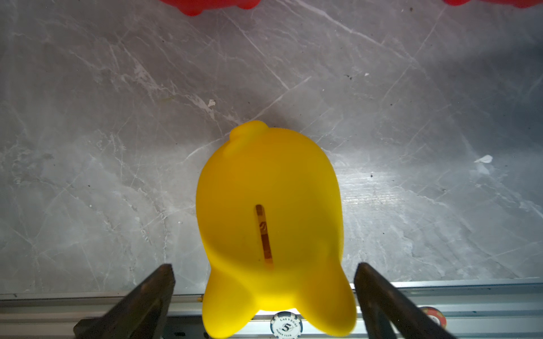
[request] How far into the scene is pixel [379, 189], counting from the camera? (Unit: m)
[reply] about 0.182 m
[request] How far into the scene is pixel [252, 124], counting from the camera? (Unit: m)
[reply] about 0.111 m
[request] How far into the scene is the yellow plastic piggy bank at [268, 206], counting from the camera? (Unit: m)
[reply] about 0.094 m
[request] How far into the scene is the marble table at [88, 146], counting from the camera? (Unit: m)
[reply] about 0.198 m
[request] How far into the scene is pixel [323, 65], counting from the camera? (Unit: m)
[reply] about 0.160 m
[request] How far into the scene is pixel [43, 323], counting from the camera? (Unit: m)
[reply] about 0.276 m
[request] Calculate the distance from the marble table at [88, 146] to the yellow plastic piggy bank at [268, 206]. (Unit: m)
[reply] about 0.216 m
[request] Tell me the distance from the viewpoint to pixel [219, 123]. (Unit: m)
[reply] about 0.180 m
